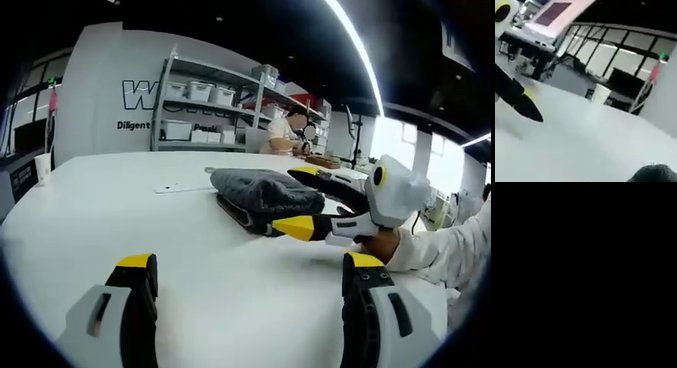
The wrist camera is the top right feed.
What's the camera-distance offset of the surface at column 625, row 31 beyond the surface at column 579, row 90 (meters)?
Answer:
2.46 metres
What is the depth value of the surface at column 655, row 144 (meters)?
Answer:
0.52 metres
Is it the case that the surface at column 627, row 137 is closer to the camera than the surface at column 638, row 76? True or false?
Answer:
true
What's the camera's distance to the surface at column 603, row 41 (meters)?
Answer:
5.47 metres
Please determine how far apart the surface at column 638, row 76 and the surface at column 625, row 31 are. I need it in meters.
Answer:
1.69 metres
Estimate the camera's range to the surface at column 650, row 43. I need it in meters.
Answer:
4.01 metres
